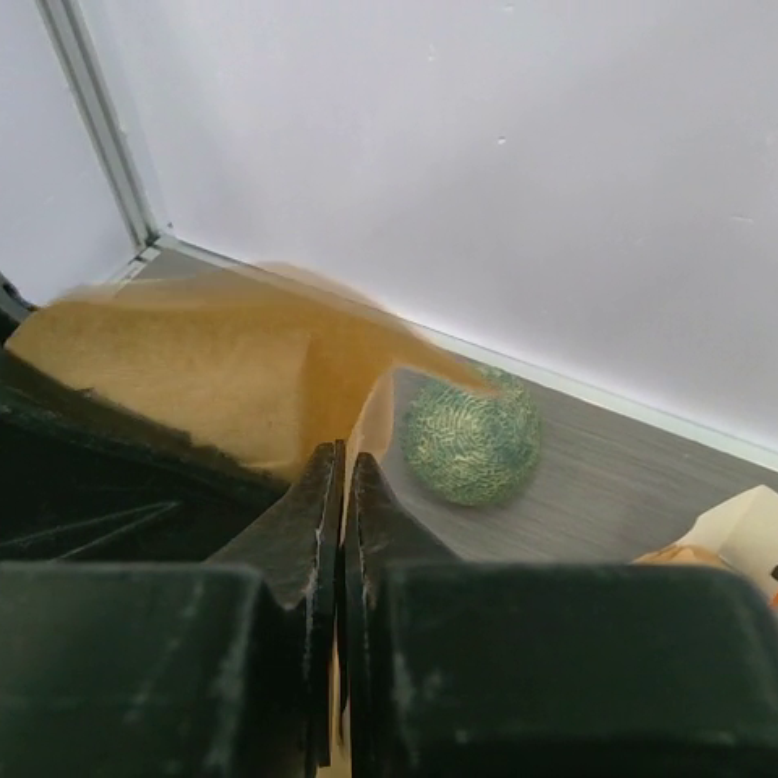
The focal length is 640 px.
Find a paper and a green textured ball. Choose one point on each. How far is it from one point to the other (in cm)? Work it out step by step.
Paper: pixel (757, 535), depth ≈ 42.6 cm
Green textured ball: pixel (469, 444), depth ≈ 49.4 cm
Difference across the image ≈ 19.3 cm
Depth difference = 49.4 - 42.6 = 6.8 cm
Distance = √(difference across the image² + depth difference²) = √(19.3² + 6.8²) = 20.5 cm
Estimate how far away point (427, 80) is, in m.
0.524
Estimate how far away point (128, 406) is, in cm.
13.3
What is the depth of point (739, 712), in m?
0.030
